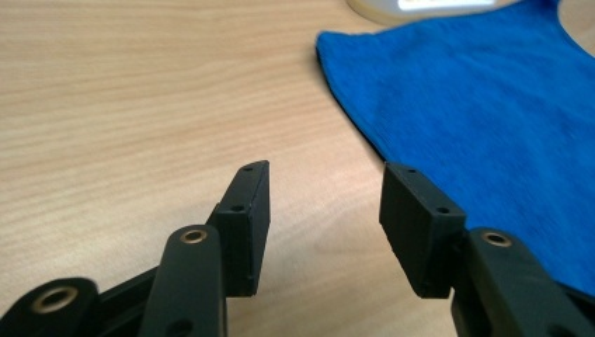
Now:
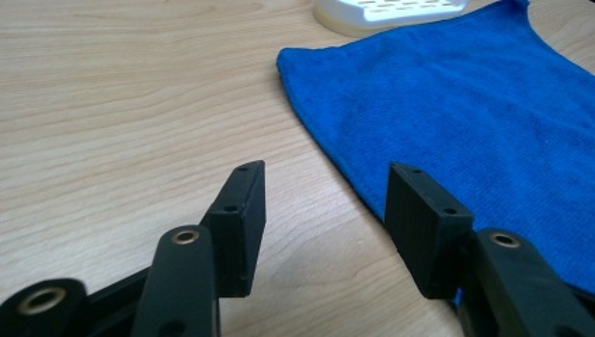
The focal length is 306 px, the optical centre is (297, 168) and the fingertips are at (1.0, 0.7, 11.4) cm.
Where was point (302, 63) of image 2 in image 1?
[338, 47]
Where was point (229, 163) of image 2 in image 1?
[273, 137]
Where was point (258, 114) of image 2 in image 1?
[298, 93]
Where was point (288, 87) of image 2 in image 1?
[326, 69]
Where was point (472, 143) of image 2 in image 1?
[501, 134]
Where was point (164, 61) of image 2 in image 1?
[207, 37]
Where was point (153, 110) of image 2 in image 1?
[198, 83]
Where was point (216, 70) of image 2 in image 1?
[256, 49]
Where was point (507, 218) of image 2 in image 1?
[536, 205]
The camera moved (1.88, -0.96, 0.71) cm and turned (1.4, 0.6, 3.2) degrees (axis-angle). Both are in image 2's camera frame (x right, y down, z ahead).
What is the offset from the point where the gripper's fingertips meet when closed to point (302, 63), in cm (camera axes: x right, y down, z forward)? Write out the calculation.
In image 1: (338, 47)
Lens distortion: small
Corrected for the turn = (338, 47) rotated by (-1.4, -0.6, -3.2) degrees = (328, 54)
Parallax in x = 328 − 302 = 26 px
Pixels from centre = 328 − 297 = 31 px
Depth = (focal length × move right − pixels from centre × move ahead) ÷ parallax = (306 × 1.88 − 31 × 0.71) ÷ 26 = (575.28 − 22.01) ÷ 26 = 553.27 ÷ 26 = 21.3 cm
Right of the camera = (x − centre x) × depth ÷ focal length = (302 − 297) × 21.3 ÷ 306 = 0.3 cm
Down from the camera = (y − centre y) × depth ÷ focal length = (63 − 168) × 21.3 ÷ 306 = -7.3 cm
From the fingertips = (right, down, depth) − fingertips = (0.3, -7.3, 21.3) − (1.0, 0.7, 11.4) = (-0.7, -8.0, 9.9) cm
Between the fingers? no
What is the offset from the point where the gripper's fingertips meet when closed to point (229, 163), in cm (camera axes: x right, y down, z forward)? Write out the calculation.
In image 1: (273, 137)
Lens distortion: small
Corrected for the turn = (273, 137) rotated by (-1.4, -0.6, -3.2) degrees = (268, 146)
Parallax in x = 268 − 229 = 39 px
Pixels from centre = 268 − 297 = -29 px
Depth = (focal length × move right − pixels from centre × move ahead) ÷ parallax = (306 × 1.88 − (-29) × 0.71) ÷ 39 = (575.28 − (-20.59)) ÷ 39 = 595.87 ÷ 39 = 15.3 cm
Right of the camera = (x − centre x) × depth ÷ focal length = (229 − 297) × 15.3 ÷ 306 = -3.4 cm
Down from the camera = (y − centre y) × depth ÷ focal length = (163 − 168) × 15.3 ÷ 306 = -0.2 cm
From the fingertips = (right, down, depth) − fingertips = (-3.4, -0.2, 15.3) − (1.0, 0.7, 11.4) = (-4.4, -0.9, 3.9) cm
Between the fingers? no
